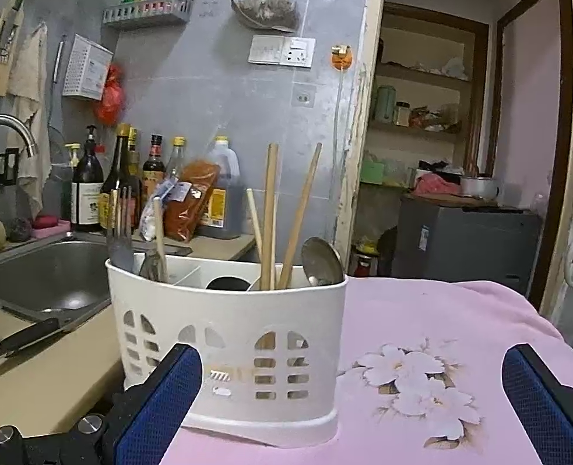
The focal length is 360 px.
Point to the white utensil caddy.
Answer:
[229, 352]

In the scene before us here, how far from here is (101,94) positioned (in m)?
0.848

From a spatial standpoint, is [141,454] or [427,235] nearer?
[141,454]

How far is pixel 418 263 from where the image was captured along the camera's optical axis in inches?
55.23

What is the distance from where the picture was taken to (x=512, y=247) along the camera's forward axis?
1241 mm

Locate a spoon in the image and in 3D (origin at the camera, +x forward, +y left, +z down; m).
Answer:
(322, 261), at (0.254, -0.025, 0.020)

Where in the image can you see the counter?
[25, 393]

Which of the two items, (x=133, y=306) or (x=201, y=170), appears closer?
(x=133, y=306)

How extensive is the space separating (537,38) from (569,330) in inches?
55.52

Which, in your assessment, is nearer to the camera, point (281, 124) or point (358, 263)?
point (281, 124)

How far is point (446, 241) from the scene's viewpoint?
4.091ft

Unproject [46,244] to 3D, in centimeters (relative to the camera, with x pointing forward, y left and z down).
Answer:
(68.2, 55.1, 2.1)

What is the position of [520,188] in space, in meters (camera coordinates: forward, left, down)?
(1.478, -1.137, -0.229)

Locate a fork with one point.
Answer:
[120, 225]

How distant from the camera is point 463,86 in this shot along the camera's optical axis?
2000mm

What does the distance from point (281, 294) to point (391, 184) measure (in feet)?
6.555

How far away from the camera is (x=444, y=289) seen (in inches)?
23.05

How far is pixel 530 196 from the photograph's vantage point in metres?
1.373

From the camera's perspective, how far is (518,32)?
1.461 m

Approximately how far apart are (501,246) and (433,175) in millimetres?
789

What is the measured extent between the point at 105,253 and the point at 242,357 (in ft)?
2.105
